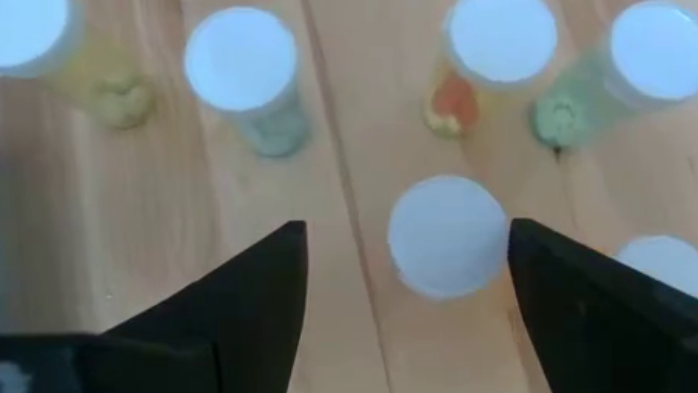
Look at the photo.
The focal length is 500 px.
Give the straight-line distance between the pill bottle at (23, 34) and the tool tip. (Unit: cm) Format: JSON
Answer:
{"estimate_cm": 10.5}
How big is the gap between the gripper tips and the white cap at (449, 228), in cm? Format: JSON
Answer:
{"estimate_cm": 0.9}
